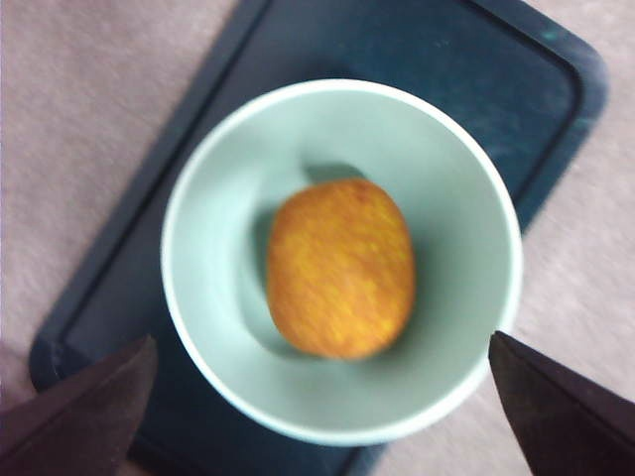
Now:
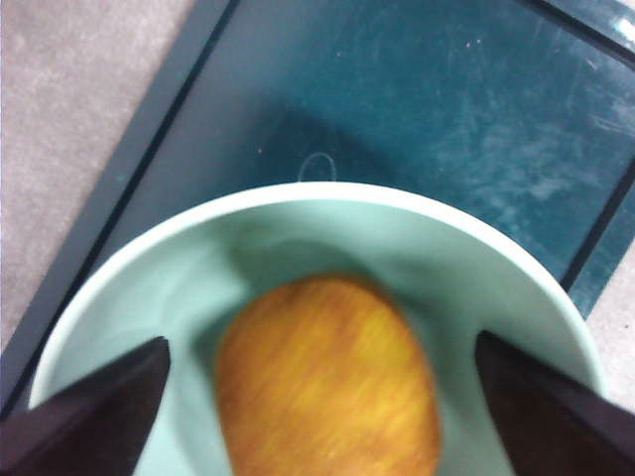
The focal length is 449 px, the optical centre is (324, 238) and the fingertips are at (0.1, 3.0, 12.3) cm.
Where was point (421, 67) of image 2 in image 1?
[403, 58]
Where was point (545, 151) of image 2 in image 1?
[490, 125]
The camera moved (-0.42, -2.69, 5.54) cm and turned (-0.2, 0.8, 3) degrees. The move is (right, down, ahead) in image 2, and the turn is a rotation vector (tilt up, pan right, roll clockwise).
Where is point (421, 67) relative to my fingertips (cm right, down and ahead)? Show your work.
In image 1: (403, 58)
Lens distortion: small
With the camera's turn undone = (403, 58) rotated by (0.2, -0.8, -3) degrees = (387, 53)
Shift in x = 387 - 421 = -34 px
Pixels from centre = 387 - 324 = 63 px
Depth = (focal length * move right - pixels from centre * move ahead) / shift = (449 * (-0.42) - 63 * 5.54) / (-34) = (-188.58 - 349.02) / (-34) = -537.6 / (-34) = 15.8 cm
Right of the camera = (x - centre x) * depth / focal length = (421 - 324) * 15.8 / 449 = 3.4 cm
Down from the camera = (y - centre y) * depth / focal length = (67 - 238) * 15.8 / 449 = -6.0 cm
Offset = (right, down, depth) - fingertips = (3.4, -6.0, 15.8) - (0.1, 3.0, 12.3) = (3.3, -9.0, 3.5) cm
Is that point where the fingertips would close? no
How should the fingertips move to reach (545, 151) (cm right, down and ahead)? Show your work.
In image 1: (490, 125)
Lens distortion: small
With the camera's turn undone = (490, 125) rotated by (0.2, -0.8, -3) degrees = (477, 116)
Shift in x = 477 - 545 = -68 px
Pixels from centre = 477 - 324 = 153 px
Depth = (focal length * move right - pixels from centre * move ahead) / shift = (449 * (-0.42) - 153 * 5.54) / (-68) = (-188.58 - 847.62) / (-68) = -1036.2 / (-68) = 15.2 cm
Right of the camera = (x - centre x) * depth / focal length = (545 - 324) * 15.2 / 449 = 7.5 cm
Down from the camera = (y - centre y) * depth / focal length = (151 - 238) * 15.2 / 449 = -2.9 cm
Offset = (right, down, depth) - fingertips = (7.5, -2.9, 15.2) - (0.1, 3.0, 12.3) = (7.4, -5.9, 2.9) cm
Is that point where the fingertips would close? no
